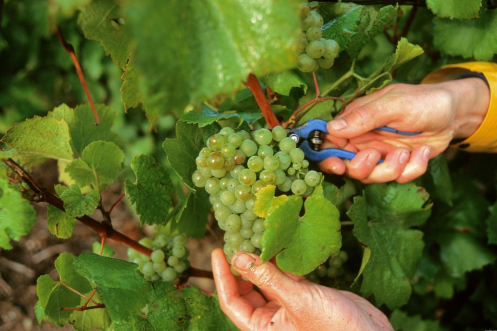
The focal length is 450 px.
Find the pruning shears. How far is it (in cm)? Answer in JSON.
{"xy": [316, 140], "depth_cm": 43.7}
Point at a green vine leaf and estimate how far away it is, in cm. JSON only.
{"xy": [390, 238], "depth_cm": 48.0}
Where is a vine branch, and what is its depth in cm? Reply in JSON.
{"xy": [78, 71], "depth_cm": 45.6}
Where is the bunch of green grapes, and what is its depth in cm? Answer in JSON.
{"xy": [248, 176], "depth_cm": 36.5}
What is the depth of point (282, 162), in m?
0.377
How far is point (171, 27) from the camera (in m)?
0.260
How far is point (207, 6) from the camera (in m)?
0.270
